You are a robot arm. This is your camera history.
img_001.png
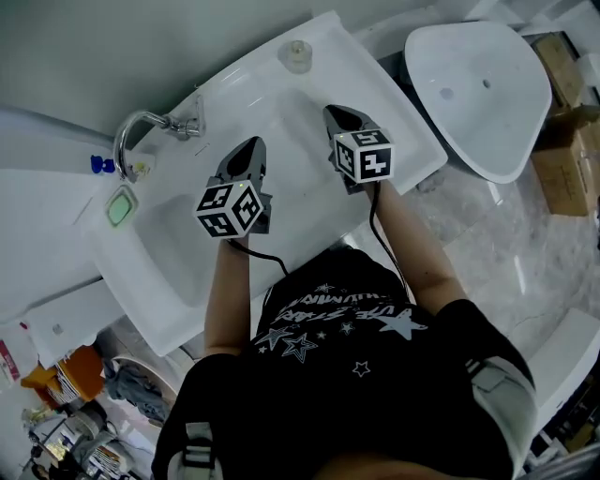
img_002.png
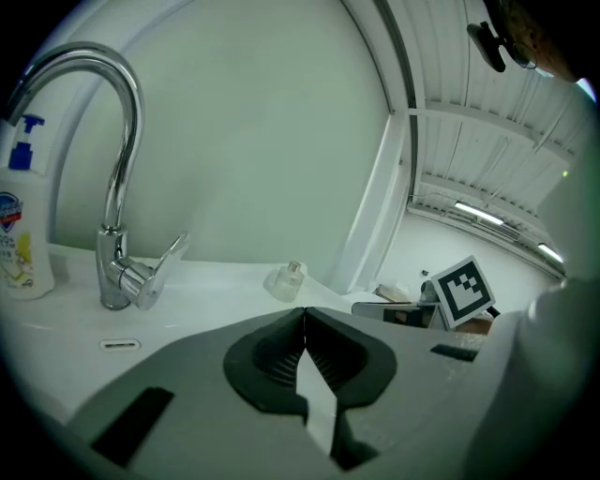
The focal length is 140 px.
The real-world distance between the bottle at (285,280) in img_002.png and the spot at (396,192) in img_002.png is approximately 237.5 cm.
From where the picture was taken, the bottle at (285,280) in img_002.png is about 33.7 cm away.
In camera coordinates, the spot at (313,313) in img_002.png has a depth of 9.4 cm.
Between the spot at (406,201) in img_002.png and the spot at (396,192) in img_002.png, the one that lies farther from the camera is the spot at (406,201) in img_002.png.
